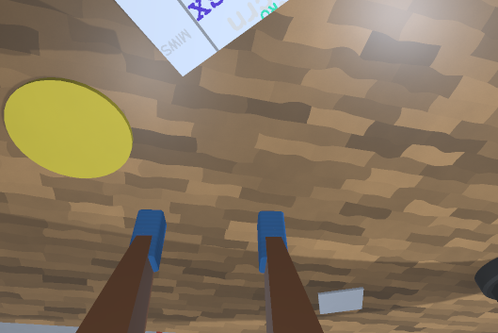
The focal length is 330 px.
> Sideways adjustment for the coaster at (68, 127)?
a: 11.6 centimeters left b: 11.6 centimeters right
a
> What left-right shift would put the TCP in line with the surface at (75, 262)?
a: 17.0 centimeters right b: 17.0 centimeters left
b
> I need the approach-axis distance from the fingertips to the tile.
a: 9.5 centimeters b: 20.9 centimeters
a
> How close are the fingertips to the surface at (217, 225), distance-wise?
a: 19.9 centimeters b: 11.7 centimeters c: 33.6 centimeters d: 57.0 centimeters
a
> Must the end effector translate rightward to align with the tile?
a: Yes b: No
a
